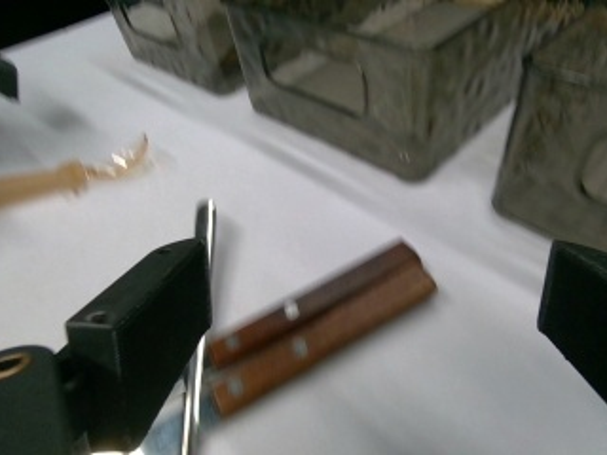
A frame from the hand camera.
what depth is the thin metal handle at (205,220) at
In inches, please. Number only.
8.3
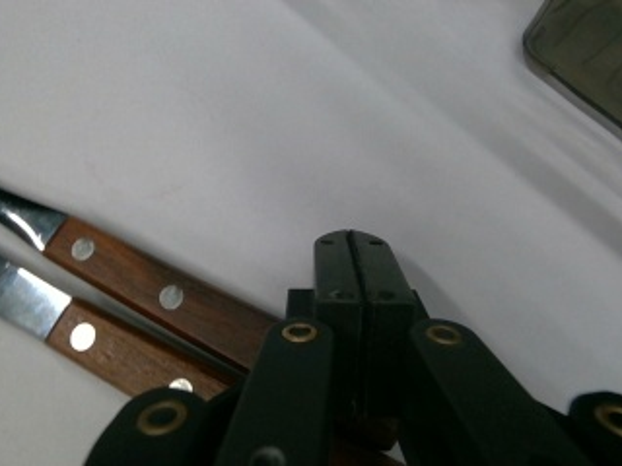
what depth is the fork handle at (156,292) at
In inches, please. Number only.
3.6
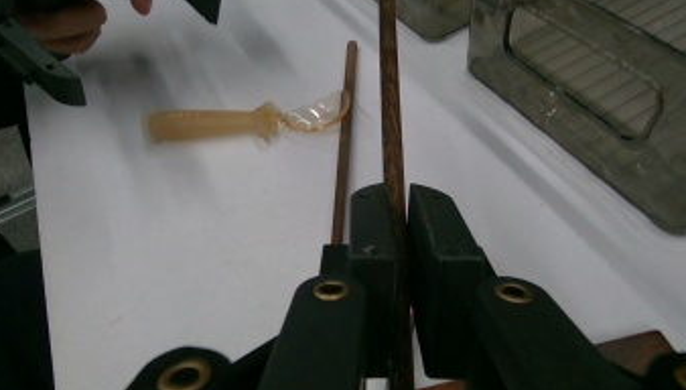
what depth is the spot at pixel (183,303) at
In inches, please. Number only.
8.2
